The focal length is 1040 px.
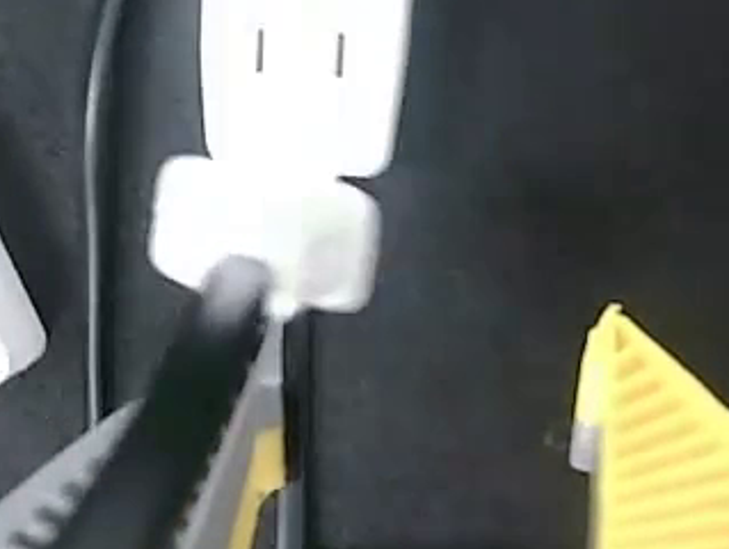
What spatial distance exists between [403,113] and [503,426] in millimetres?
55

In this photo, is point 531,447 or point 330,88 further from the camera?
point 531,447

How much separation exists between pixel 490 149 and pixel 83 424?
8.3cm

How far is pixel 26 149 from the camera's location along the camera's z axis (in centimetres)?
16.9

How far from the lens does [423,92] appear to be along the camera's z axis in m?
0.163

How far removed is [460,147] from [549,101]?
1.6 centimetres

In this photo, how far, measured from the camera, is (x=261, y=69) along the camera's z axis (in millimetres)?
150

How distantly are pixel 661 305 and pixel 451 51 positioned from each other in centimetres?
5.3

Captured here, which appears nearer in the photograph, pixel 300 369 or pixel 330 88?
pixel 330 88

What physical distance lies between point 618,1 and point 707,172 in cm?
3.1

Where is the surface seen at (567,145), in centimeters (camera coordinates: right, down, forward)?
(3.2, -2.0, 16.4)

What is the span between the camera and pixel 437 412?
17.6 centimetres

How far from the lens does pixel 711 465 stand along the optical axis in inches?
4.05

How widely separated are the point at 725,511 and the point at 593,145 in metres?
0.079

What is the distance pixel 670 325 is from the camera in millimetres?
171

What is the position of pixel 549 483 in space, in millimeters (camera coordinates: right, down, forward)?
(31, 35, 178)

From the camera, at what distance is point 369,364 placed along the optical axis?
0.175 metres

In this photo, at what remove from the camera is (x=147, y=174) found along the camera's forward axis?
169 millimetres

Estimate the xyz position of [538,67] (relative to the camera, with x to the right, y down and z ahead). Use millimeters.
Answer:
(27, -32, 161)

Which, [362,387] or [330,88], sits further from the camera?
[362,387]

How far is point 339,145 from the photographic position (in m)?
0.153
